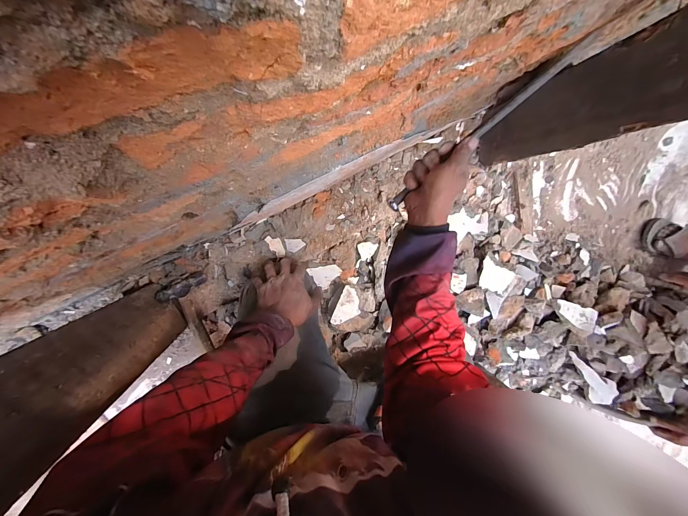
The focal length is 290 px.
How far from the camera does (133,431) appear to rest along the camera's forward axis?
30.5 centimetres

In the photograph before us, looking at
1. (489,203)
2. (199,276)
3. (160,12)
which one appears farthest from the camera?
(489,203)

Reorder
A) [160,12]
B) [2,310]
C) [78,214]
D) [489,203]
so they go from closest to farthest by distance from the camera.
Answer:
[160,12], [78,214], [2,310], [489,203]

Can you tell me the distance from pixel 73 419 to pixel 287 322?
27.0 centimetres

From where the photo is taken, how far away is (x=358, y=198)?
65.9 centimetres

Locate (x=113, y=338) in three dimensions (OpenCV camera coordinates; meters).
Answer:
(-0.335, 0.117, 0.421)

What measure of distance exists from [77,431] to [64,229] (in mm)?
273

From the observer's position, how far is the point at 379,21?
0.344 ft

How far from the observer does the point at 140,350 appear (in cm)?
45.3

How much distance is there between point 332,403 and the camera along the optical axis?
0.525 meters

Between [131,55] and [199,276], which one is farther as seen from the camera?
[199,276]

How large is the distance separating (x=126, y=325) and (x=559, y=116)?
761mm

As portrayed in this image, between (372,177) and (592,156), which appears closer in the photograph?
(372,177)

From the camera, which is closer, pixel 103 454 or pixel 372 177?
pixel 103 454

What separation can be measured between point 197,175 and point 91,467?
0.886 feet

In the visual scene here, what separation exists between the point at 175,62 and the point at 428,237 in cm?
35.2

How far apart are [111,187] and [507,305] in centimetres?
82.4

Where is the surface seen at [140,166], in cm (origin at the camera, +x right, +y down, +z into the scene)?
(-11.0, -5.0, 15.7)

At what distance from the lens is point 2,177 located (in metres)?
0.108

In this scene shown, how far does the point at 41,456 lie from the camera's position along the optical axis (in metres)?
0.278

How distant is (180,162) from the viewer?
175 millimetres

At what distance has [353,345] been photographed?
74.9cm

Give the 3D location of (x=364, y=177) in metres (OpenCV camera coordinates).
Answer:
(0.045, -0.179, 0.644)
